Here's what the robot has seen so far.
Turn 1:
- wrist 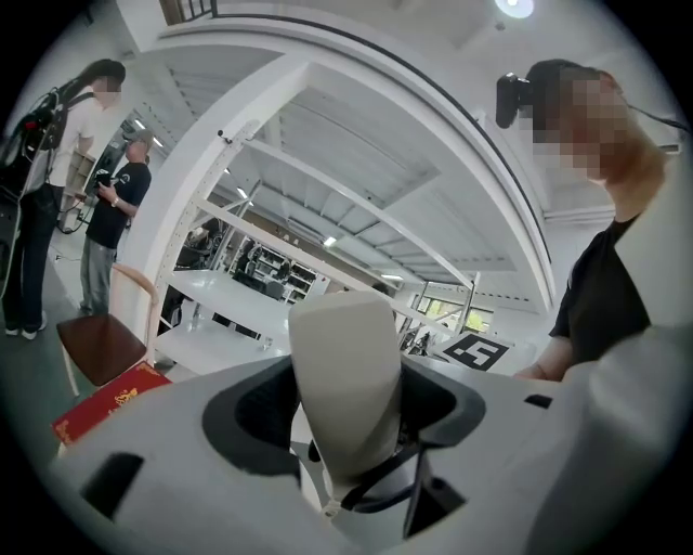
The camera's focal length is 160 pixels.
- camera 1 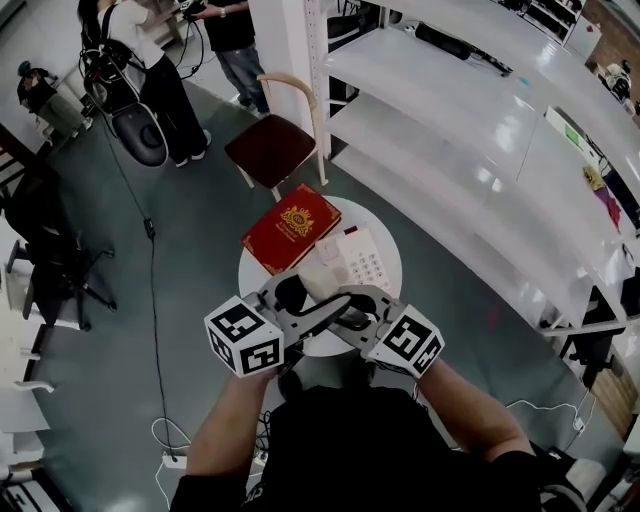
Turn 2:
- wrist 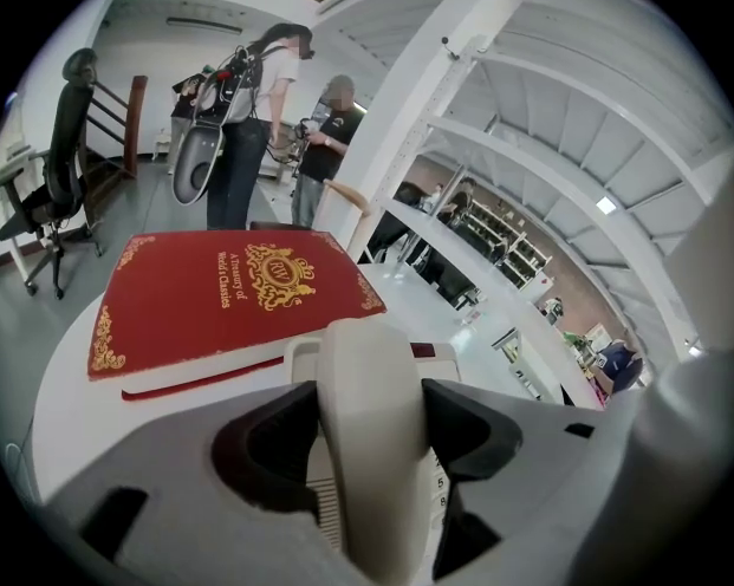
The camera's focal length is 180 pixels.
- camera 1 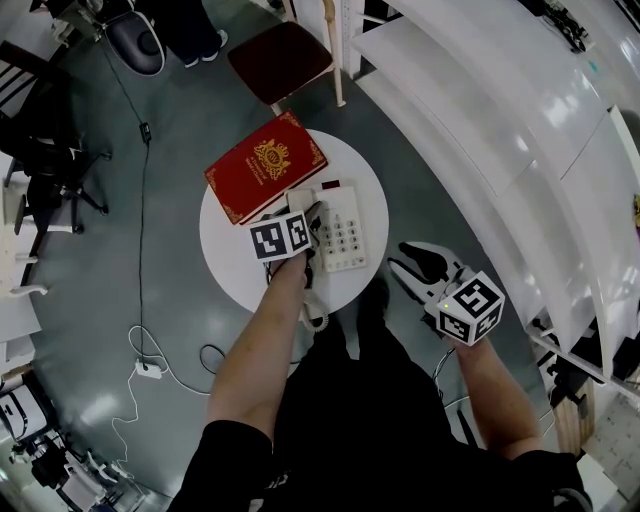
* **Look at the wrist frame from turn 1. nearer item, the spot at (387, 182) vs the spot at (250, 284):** the spot at (250, 284)
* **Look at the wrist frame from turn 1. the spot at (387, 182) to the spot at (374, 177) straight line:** 20 centimeters
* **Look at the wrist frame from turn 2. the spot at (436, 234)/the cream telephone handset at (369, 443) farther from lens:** the spot at (436, 234)
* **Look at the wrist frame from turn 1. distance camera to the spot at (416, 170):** 158 centimeters
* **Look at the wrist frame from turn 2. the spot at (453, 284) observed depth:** 137 centimeters
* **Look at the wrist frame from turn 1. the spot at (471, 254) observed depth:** 246 centimeters
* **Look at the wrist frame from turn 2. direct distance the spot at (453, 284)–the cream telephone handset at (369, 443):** 150 centimeters
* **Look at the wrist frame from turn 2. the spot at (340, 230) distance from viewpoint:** 87 centimeters
